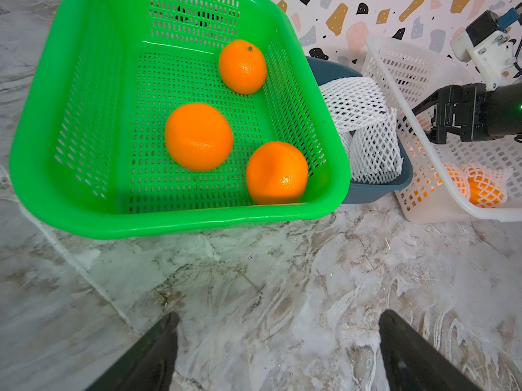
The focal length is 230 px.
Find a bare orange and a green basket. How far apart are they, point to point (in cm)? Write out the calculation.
Bare orange: at (197, 129), depth ≈ 24.0 cm
Green basket: at (140, 34), depth ≈ 34.3 cm
Difference in the image plane ≈ 19.9 cm
Depth difference = 34.3 - 24.0 = 10.3 cm
Distance = √(difference in the image plane² + depth difference²) = √(19.9² + 10.3²) = 22.4 cm
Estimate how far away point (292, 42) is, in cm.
31.4
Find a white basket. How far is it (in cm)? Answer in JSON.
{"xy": [408, 70], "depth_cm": 47.6}
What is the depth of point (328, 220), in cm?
31.7
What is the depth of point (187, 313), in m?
0.217
